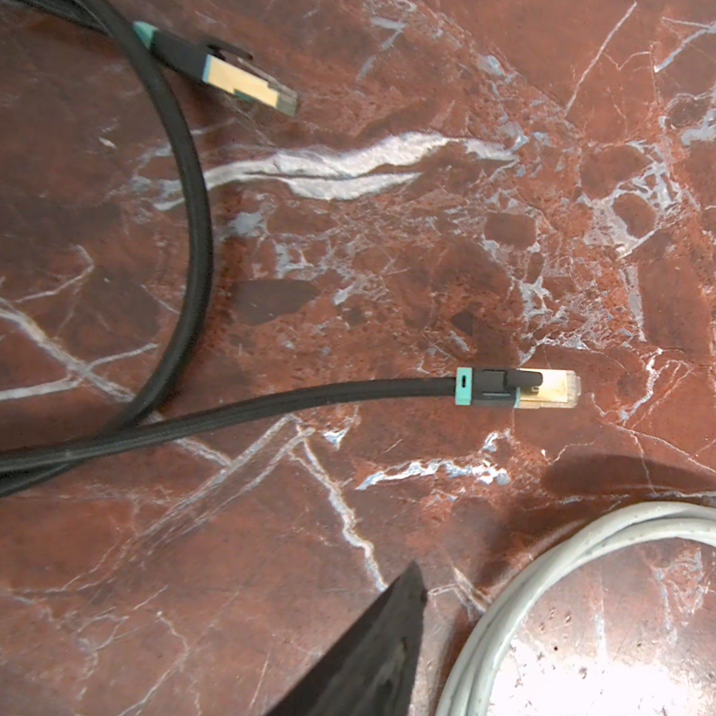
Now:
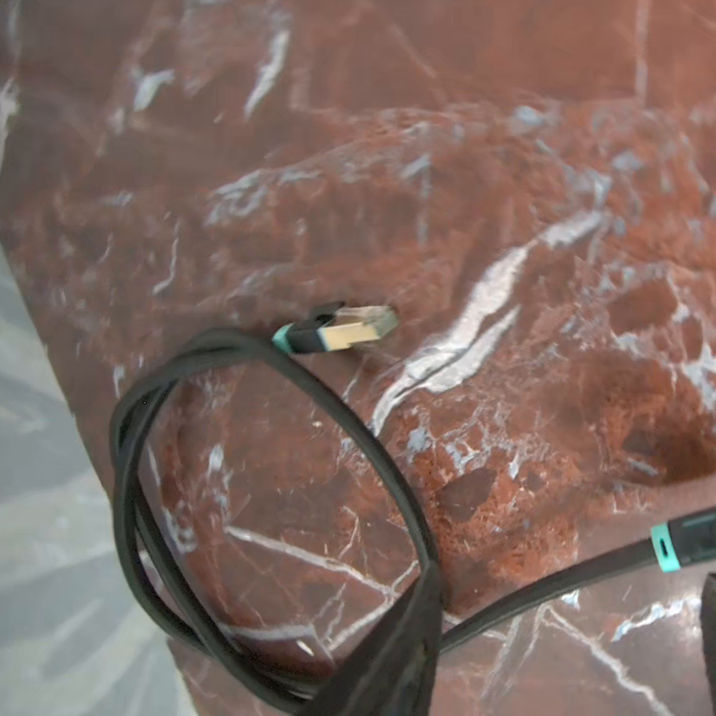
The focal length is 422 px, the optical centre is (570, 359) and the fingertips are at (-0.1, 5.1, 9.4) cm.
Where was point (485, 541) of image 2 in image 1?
[267, 353]
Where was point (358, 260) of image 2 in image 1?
[282, 42]
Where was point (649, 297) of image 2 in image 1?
[519, 226]
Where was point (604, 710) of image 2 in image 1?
[309, 562]
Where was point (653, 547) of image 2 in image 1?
[455, 380]
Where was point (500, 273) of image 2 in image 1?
[417, 142]
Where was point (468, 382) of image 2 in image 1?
[337, 203]
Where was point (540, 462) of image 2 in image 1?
[371, 301]
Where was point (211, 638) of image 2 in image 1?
out of view
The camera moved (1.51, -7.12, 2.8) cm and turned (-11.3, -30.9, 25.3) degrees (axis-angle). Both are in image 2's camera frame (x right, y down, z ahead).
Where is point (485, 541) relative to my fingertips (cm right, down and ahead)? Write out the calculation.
Match in image 1: (267, 353)
Lens distortion: small
With the camera's turn undone = (267, 353) rotated by (11.3, 30.9, -25.3) degrees = (534, 341)
Parallax in y = 341 − 541 = -200 px
Pixels from centre = 341 − 359 = -18 px
Depth = (focal length × move down − pixels from centre × move ahead) / parallax = (422 × (-7.12) − (-18) × 2.8) / (-200) = (-3004.64 − (-50.4)) / (-200) = -2954.24 / (-200) = 14.8 cm
Right of the camera ≈ -3.0 cm
Down from the camera ≈ 6.0 cm
Offset = (right, down, depth) − fingertips = (-3.0, 6.0, 14.8) − (-0.1, 5.1, 9.4) = (-2.9, 0.9, 5.4) cm
Between the fingers? no
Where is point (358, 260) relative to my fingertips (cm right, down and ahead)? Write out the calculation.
Match in image 1: (282, 42)
Lens distortion: small, but non-square pixels can throw off triangulation
Estimated depth ≈ 15.0 cm
Right of the camera ≈ -7.6 cm
Down from the camera ≈ -3.3 cm
Offset = (right, down, depth) − fingertips = (-7.6, -3.3, 15.0) − (-0.1, 5.1, 9.4) = (-7.5, -8.4, 5.6) cm
Between the fingers? no
